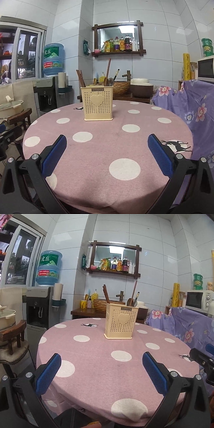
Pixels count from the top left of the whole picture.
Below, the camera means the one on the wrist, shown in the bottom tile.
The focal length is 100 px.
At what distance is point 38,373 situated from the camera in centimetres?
6.2

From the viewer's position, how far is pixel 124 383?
0.657ft

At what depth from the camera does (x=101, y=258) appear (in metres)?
1.318

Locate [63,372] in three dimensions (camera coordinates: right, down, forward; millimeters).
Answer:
(-104, 125, 206)

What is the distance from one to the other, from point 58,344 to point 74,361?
119mm

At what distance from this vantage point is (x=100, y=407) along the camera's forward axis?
13.2cm

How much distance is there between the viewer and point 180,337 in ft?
2.944

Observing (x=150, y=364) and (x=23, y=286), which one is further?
(x=23, y=286)

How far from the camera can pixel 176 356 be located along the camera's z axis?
329 mm

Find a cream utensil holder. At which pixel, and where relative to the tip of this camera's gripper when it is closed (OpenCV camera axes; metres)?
(120, 321), offset (0.067, -0.038, 0.309)

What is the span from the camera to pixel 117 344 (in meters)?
0.407

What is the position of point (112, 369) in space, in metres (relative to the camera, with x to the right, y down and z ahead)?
(0.017, 0.130, 0.250)

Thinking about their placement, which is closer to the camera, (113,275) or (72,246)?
(72,246)

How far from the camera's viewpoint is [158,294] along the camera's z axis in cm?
137.7

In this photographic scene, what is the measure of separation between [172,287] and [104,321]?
135.5 centimetres

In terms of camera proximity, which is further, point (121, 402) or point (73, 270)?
point (73, 270)

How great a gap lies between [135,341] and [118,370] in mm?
237

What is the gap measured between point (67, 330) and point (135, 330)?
0.406 m
